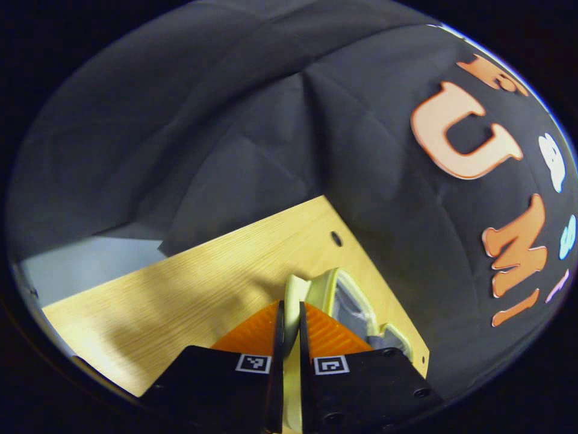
Given 10 inches, is the surface at [277, 172] nearer the camera than that? (Y/N)
N.

Given 60 inches, is the surface at [136, 221] nearer the camera than that? (Y/N)
Y.

Given 12 inches, is the surface at [273, 106] nearer the camera than that? (Y/N)
N.

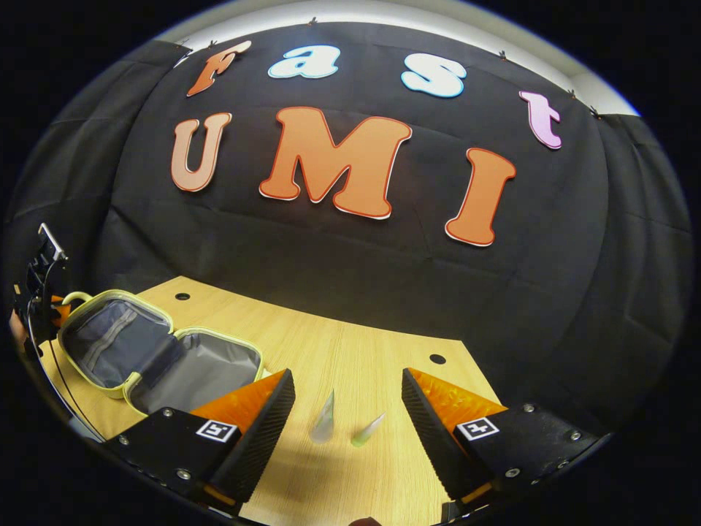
Given 10 inches, is the surface at [530, 237] nearer the camera than that? (Y/N)
N.

Given 6 inches, is the surface at [179, 361] nearer the camera than that? (Y/N)
N.

Given 50 inches, is the surface at [475, 199] nearer the camera than that? (Y/N)
Y.

